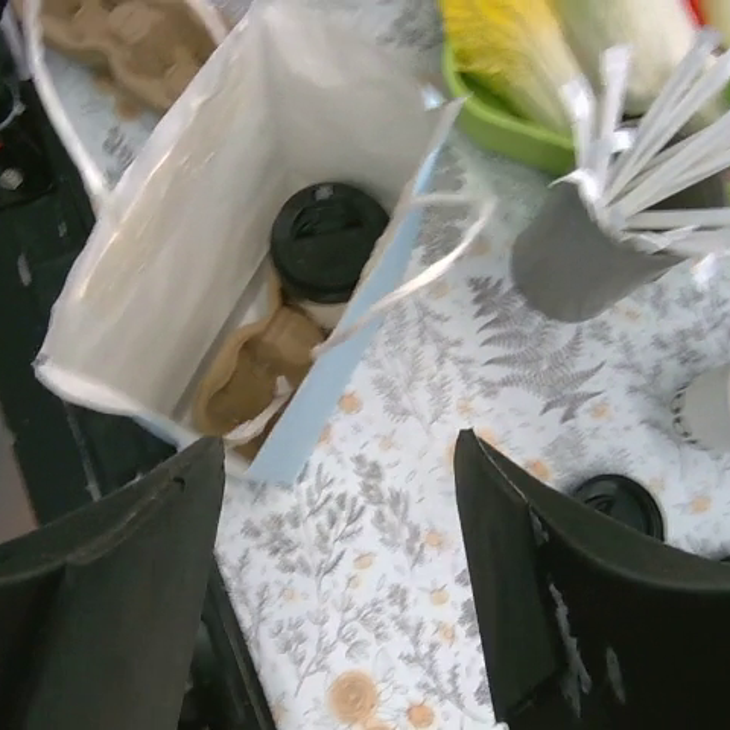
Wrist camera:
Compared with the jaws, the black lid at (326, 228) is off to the left.
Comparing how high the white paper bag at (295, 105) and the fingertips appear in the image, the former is higher.
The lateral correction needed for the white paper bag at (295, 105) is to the left.
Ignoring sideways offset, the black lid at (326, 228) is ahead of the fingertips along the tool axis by 10 in.
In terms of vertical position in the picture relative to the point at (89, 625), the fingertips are further up.
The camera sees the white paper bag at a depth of 14 in.
